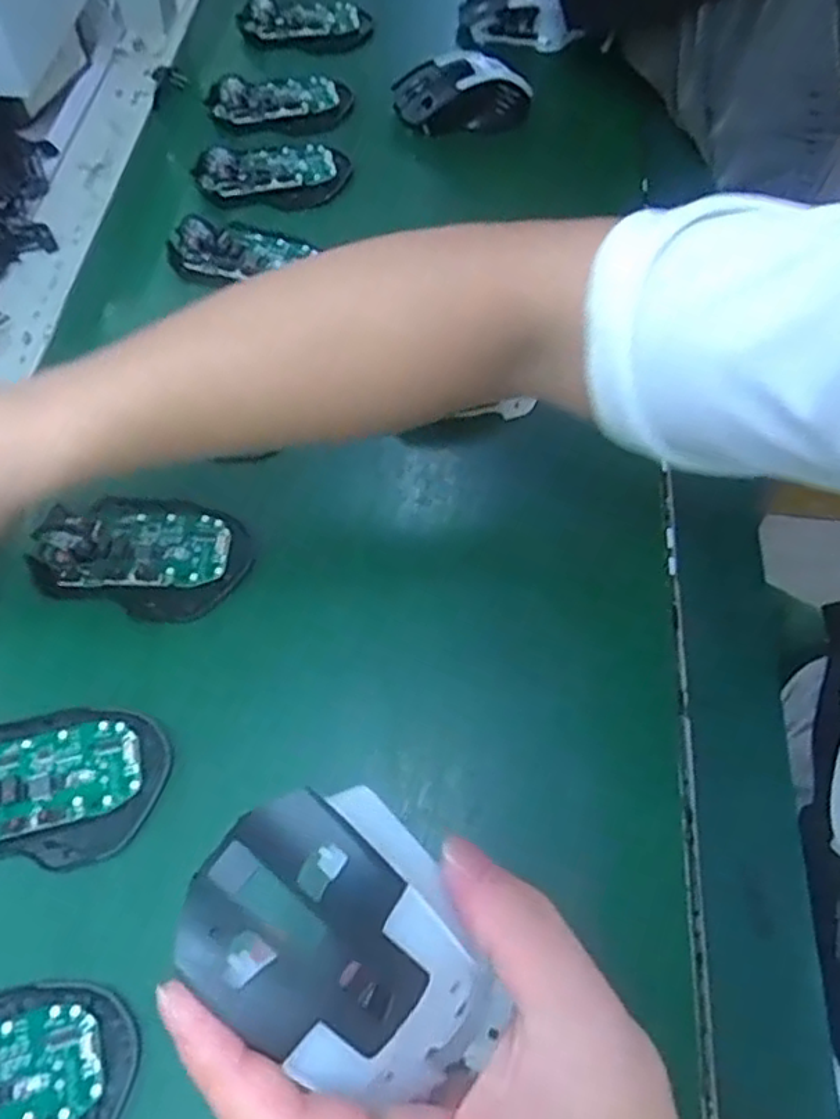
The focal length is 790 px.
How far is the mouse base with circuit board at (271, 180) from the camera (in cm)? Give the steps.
Edge pixels: (193, 178), (352, 172)
True size ≈ 12.0 cm
Apparent size = √((352 − 193)² + (178 − 172)²) = 159 px
Depth = focal length × true size / apparent size = 790 × 12.0 / 159 = 59.6 cm
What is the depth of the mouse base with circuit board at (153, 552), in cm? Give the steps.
Edge pixels: (31, 535), (248, 571)
True size ≈ 12.3 cm
Apparent size = √((248 − 31)² + (571 − 535)²) = 220 px
Depth = focal length × true size / apparent size = 790 × 12.3 / 220 = 44.2 cm
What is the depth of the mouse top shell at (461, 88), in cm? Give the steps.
Edge pixels: (392, 97), (532, 88)
True size ≈ 11.3 cm
Apparent size = √((532 − 392)² + (97 − 88)²) = 140 px
Depth = focal length × true size / apparent size = 790 × 11.3 / 140 = 63.8 cm
